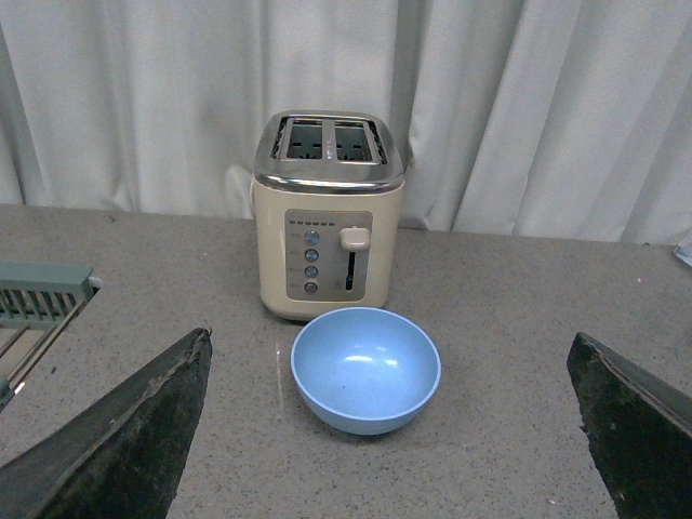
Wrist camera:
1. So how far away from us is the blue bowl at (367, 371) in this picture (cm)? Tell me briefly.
The depth of the blue bowl at (367, 371) is 44.6 cm.
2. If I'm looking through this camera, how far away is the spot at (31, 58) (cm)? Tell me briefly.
The spot at (31, 58) is at a depth of 57.4 cm.
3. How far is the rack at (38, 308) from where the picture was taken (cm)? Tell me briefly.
The rack at (38, 308) appears at a camera distance of 57.6 cm.
